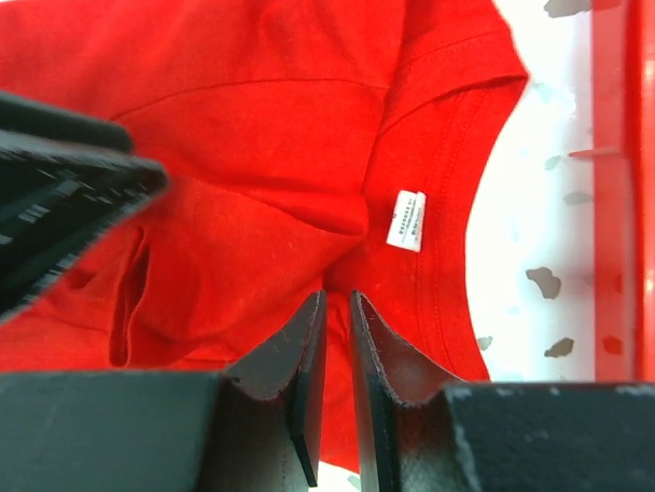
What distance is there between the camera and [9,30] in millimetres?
221

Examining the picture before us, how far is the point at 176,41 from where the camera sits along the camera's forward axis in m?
0.204

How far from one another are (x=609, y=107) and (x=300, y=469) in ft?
0.628

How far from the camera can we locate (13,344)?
0.243 meters

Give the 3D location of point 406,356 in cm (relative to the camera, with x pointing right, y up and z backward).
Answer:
(1.7, -2.3, -8.8)

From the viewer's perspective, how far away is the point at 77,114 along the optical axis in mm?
175

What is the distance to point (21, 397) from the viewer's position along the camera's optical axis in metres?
0.033

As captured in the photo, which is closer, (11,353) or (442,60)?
(442,60)

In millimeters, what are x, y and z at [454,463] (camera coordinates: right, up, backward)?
(10, -17, -32)

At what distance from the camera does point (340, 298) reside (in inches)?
8.41

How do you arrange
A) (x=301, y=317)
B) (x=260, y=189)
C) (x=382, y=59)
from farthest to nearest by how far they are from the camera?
(x=260, y=189) → (x=382, y=59) → (x=301, y=317)

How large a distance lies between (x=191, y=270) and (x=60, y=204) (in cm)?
7.0

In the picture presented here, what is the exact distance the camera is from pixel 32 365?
24.2 cm

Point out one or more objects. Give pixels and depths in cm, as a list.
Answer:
- white neck label (406,220): 19.2 cm

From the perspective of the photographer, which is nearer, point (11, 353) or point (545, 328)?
point (545, 328)

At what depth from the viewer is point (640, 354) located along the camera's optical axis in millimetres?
135

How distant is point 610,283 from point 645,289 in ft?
0.225

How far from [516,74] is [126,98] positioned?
0.185 m
